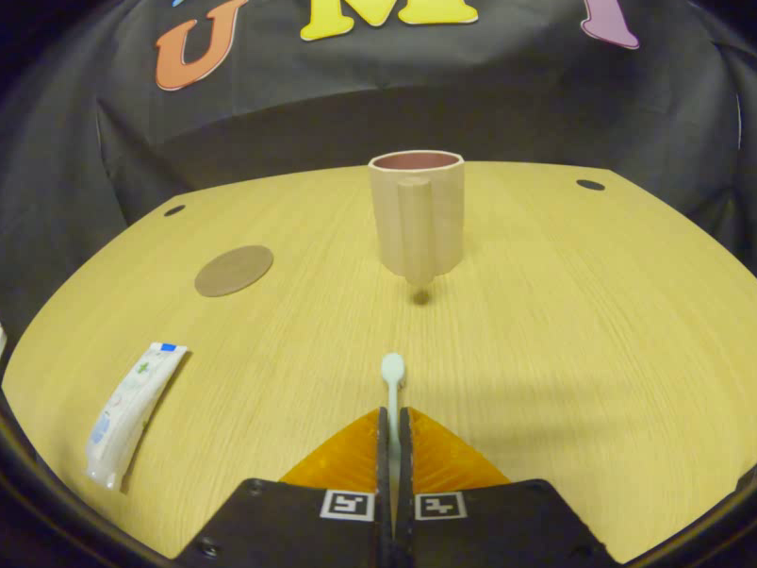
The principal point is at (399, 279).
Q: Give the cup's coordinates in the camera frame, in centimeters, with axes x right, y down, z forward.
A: (1.1, -7.9, 19.7)
